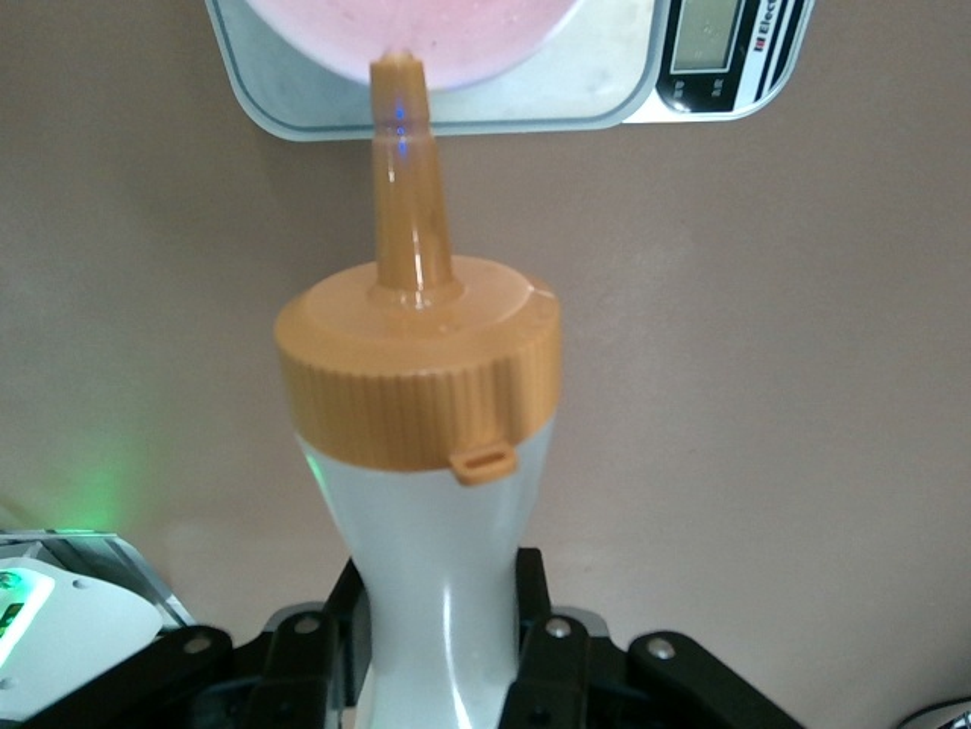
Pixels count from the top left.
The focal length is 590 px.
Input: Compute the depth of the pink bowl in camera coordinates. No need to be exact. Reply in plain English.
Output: That's 116 mm.
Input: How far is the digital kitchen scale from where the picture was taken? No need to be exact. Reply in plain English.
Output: The depth is 197 mm.
